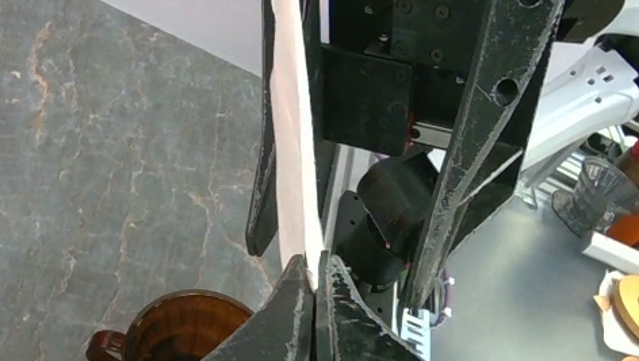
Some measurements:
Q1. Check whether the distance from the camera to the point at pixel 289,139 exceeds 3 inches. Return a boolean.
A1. true

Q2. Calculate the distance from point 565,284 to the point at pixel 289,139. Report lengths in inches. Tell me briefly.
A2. That's roughly 27.1 inches.

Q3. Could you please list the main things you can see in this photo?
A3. Black gripper parts, white strip, brown mug, clear glass, white robot arm part

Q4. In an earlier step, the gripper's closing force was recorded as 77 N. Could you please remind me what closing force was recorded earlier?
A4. It was 77 N.

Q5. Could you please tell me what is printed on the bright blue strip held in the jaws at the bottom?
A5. The strip held in the jaws is actually white or pale pink, not bright blue, and no print is visible on it.

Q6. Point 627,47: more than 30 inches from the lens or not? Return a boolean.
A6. false

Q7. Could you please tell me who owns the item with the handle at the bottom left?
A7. Sorry, the photo can't show that.

